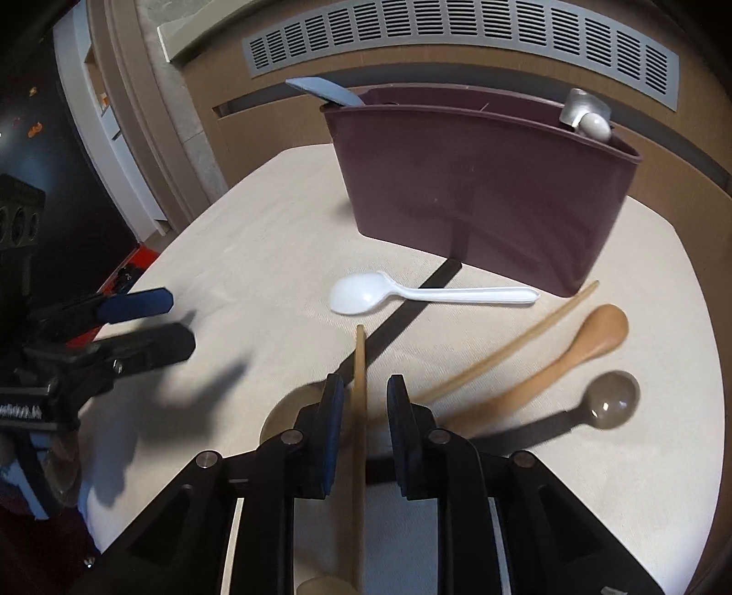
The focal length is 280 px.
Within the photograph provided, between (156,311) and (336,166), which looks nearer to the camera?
(156,311)

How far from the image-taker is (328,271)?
19.9 cm

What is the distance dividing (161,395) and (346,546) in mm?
156

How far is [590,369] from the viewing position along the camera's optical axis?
11.9 cm

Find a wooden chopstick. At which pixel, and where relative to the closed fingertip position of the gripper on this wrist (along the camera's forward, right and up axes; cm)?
(503, 353), offset (0.9, 7.4, 1.4)

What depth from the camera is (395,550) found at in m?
0.09

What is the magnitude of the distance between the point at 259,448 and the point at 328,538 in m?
0.07

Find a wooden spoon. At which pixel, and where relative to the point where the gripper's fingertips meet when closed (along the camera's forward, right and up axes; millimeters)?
(590,334), offset (-4, 131, 22)

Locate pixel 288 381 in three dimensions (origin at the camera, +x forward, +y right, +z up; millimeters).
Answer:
(150, -42, -40)

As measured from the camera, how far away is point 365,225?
20.7 cm

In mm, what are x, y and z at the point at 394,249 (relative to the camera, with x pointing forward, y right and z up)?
(202, 22, 44)

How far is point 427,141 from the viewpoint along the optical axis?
4.96 inches

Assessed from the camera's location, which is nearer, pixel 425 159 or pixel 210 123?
pixel 425 159

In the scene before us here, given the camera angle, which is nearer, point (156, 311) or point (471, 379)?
point (471, 379)

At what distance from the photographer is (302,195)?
0.922 ft

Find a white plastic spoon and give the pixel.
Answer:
[366,295]

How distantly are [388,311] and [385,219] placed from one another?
6.8 centimetres

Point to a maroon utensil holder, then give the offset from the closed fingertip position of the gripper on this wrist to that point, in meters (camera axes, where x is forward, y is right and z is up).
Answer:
[481,183], offset (0.000, 0.061, 0.104)

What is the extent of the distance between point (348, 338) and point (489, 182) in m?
0.12

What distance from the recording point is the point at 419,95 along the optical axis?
165mm

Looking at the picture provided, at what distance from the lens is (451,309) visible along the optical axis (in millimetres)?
162
